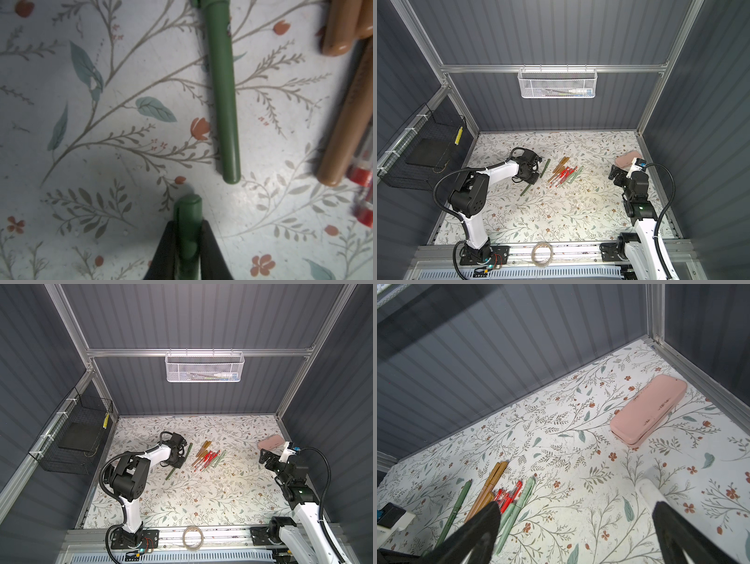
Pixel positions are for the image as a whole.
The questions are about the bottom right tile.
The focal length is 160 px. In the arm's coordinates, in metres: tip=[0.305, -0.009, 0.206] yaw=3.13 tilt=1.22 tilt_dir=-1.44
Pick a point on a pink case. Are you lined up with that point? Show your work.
Pink case: pixel (649, 409)
Where the gripper would land if lowered straight down: (628, 546)
Offset right in the picture ≈ 0.086 m
Offset up in the picture ≈ 0.194 m
Picture right, in the arm's axes = (cos(yaw), sin(yaw)) = (cos(3.13), sin(3.13)) = (-1.000, 0.012)
Picture up, in the arm's axes = (-sin(yaw), cos(yaw)) = (-0.012, -1.000)
Move = offset right × picture right + offset up × picture up = 0.086 × (-1.000, 0.012) + 0.194 × (-0.012, -1.000) = (-0.088, -0.193) m
New position = tip + move = (0.305, -0.009) + (-0.088, -0.193) = (0.217, -0.202) m
Distance to move = √((-0.088)² + (-0.193)²) = 0.212 m
Lined up (within 0.02 m)? 0.212 ≥ 0.02, so no
